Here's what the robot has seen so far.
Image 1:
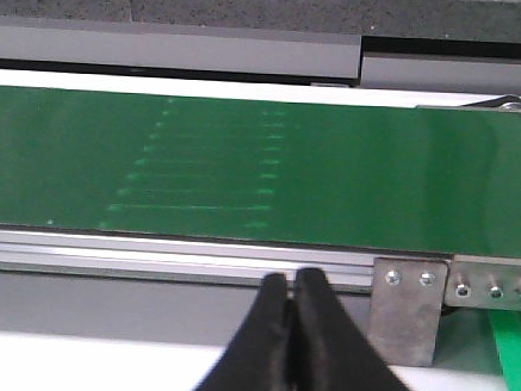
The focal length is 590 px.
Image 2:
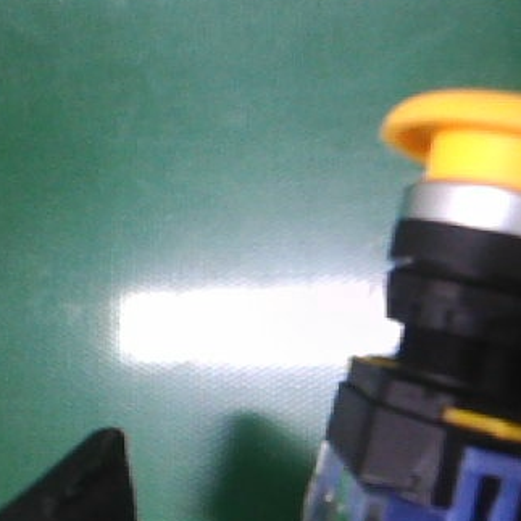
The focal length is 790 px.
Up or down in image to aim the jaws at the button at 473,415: up
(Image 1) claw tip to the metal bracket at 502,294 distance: 18.2 cm
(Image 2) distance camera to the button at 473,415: 9.3 cm
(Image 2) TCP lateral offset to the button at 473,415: 1.3 cm to the right
